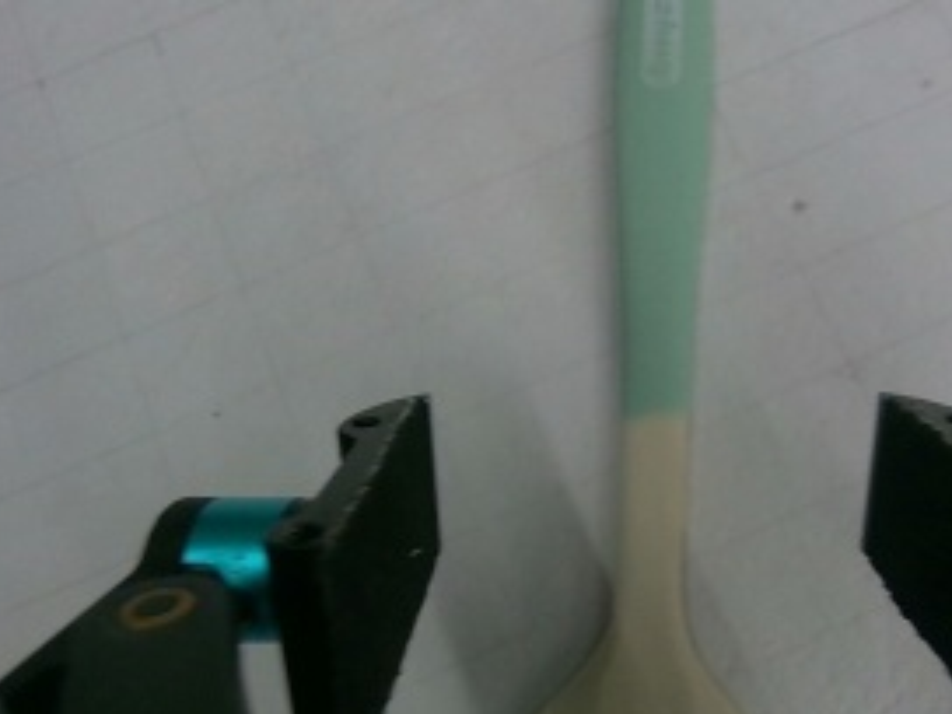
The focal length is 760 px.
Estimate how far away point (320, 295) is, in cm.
14.0
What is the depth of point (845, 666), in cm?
12.4
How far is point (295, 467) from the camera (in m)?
0.135
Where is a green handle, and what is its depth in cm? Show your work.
Pixel: (663, 78)
Edges: (621, 208), (705, 208)
Apparent size = 705 - 621 = 84 px
True size ~ 1.5 cm
Depth = focal length * true size / apparent size = 760 * 1.5 / 84 = 13.6 cm
